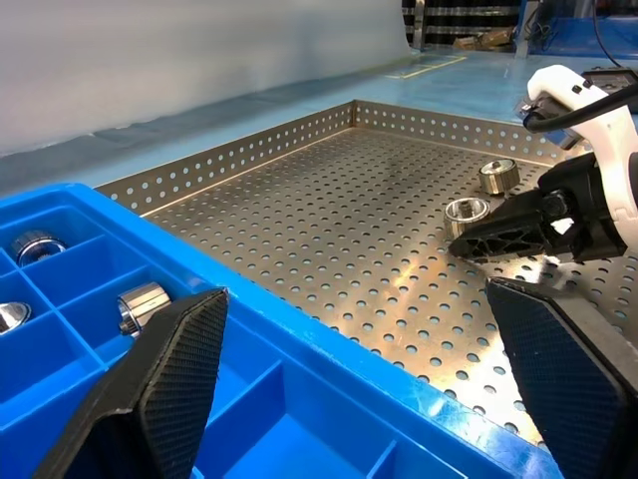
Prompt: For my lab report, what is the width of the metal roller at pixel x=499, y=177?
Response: Just about 41 millimetres.

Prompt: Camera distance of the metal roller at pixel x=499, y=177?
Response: The depth is 413 millimetres.

